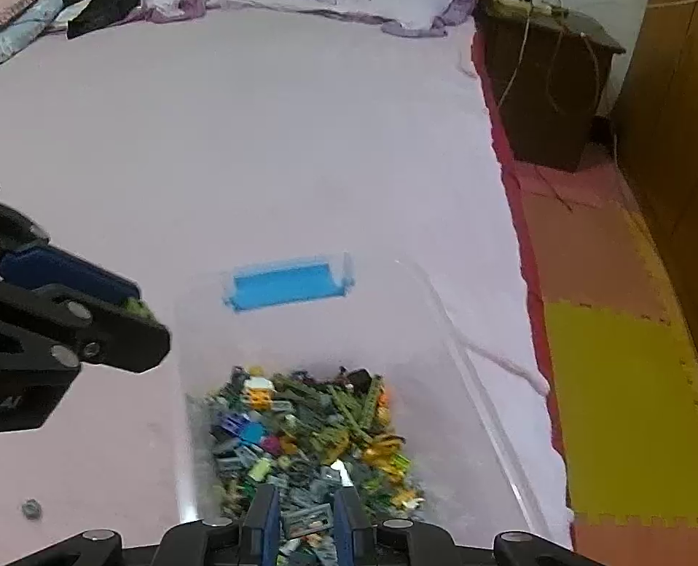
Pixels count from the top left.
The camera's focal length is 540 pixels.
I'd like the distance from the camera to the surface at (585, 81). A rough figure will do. 1551 mm
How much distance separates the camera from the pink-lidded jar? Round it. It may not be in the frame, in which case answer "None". None
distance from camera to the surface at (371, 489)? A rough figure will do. 383 mm
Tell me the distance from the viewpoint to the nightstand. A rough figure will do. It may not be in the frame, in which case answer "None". 1566 mm
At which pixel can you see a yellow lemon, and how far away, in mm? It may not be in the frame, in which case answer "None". None
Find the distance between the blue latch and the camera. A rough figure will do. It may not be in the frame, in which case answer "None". 427 mm
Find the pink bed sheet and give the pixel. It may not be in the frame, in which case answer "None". (228, 154)
